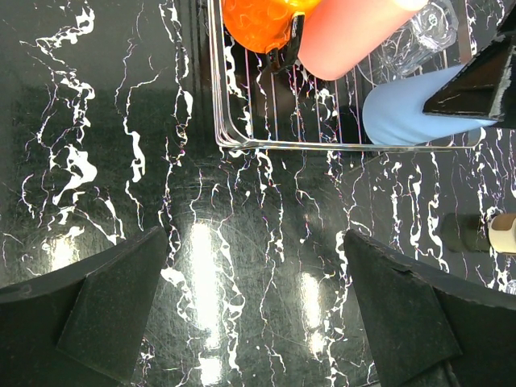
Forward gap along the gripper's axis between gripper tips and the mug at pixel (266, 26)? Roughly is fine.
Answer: I'd say 10 in.
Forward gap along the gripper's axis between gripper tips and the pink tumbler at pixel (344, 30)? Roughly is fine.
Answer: I'd say 10 in.
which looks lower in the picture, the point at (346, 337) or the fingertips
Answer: The point at (346, 337) is lower in the picture.
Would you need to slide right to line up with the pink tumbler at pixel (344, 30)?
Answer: Yes.
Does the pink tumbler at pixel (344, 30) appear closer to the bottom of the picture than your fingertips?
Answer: No.
